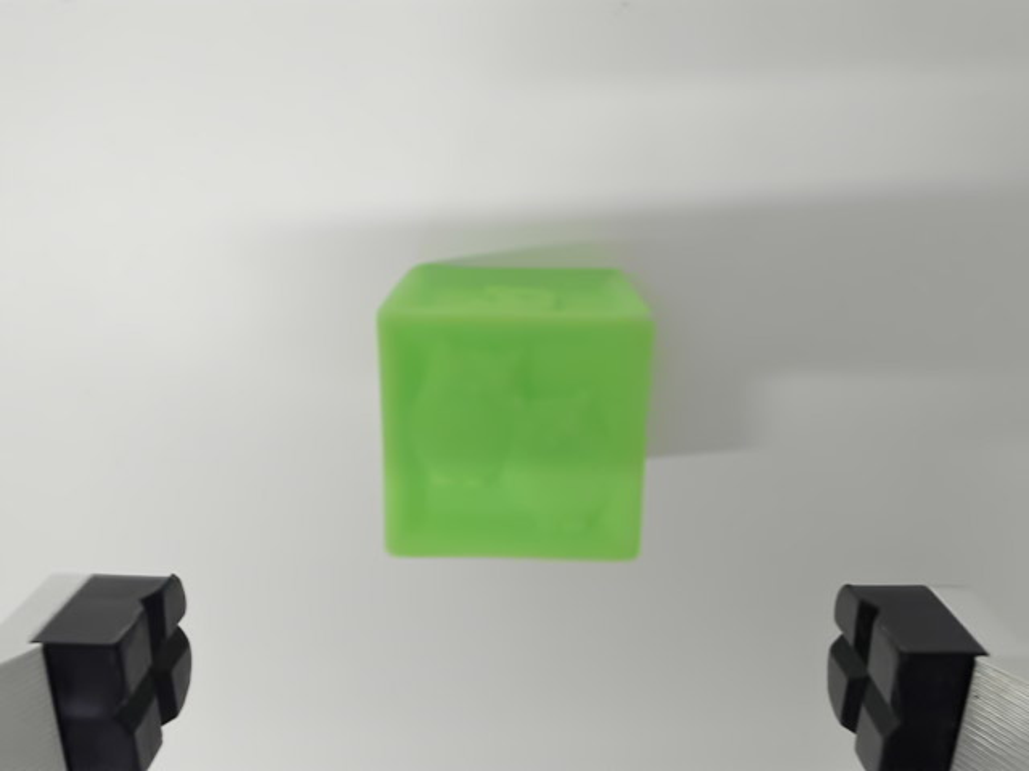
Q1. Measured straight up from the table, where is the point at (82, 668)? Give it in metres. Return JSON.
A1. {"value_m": 0.126}

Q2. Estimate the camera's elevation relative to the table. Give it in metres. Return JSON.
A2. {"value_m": 0.207}

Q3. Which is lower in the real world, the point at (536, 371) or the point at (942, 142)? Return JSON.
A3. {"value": "point at (942, 142)"}

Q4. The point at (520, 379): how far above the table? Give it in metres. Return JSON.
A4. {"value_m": 0.051}

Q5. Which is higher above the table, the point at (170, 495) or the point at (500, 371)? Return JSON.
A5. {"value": "point at (500, 371)"}

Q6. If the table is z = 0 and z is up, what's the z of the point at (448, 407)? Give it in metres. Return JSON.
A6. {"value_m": 0.051}

